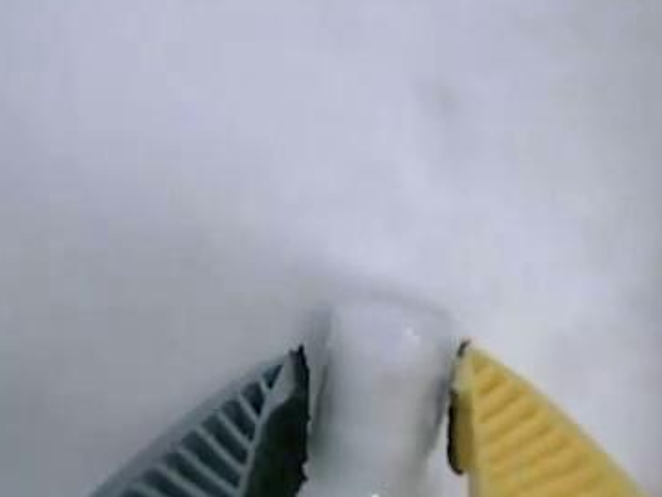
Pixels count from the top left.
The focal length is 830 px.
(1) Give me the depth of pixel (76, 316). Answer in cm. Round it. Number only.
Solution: 14
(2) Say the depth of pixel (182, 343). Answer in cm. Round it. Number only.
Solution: 14
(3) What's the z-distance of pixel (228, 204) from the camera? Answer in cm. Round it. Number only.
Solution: 13
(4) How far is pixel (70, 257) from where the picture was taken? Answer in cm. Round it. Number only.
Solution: 13
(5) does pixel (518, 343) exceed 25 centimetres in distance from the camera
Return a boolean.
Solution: false
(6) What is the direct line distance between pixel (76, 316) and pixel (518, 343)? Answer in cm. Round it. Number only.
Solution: 7
